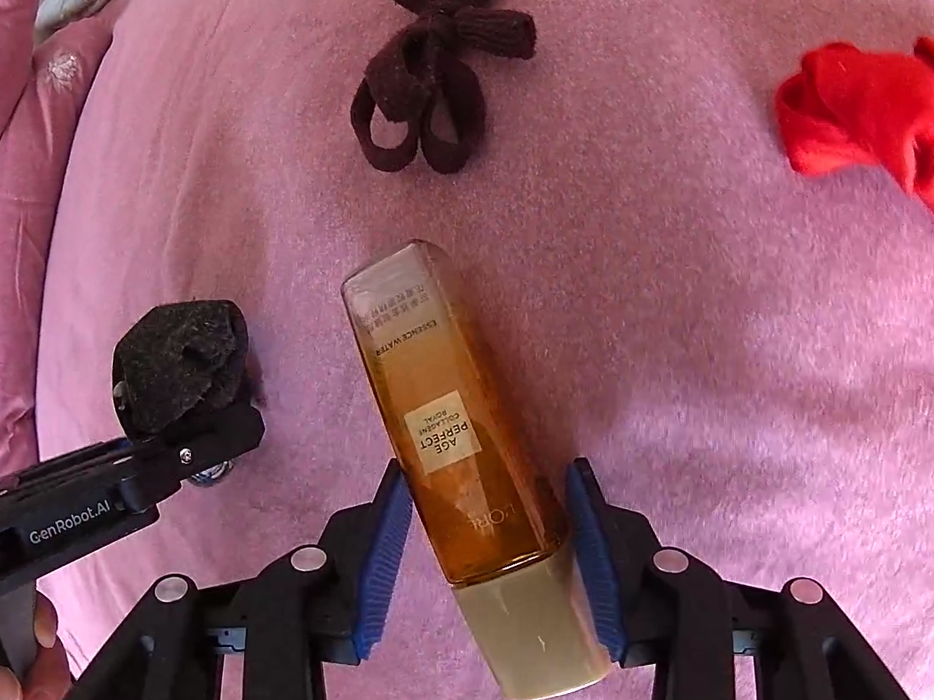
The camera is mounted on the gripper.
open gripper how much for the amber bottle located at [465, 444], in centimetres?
2.8
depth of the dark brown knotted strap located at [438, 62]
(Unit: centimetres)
11.4
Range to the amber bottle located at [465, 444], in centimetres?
10.1
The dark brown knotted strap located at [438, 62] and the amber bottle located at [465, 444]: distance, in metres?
0.103
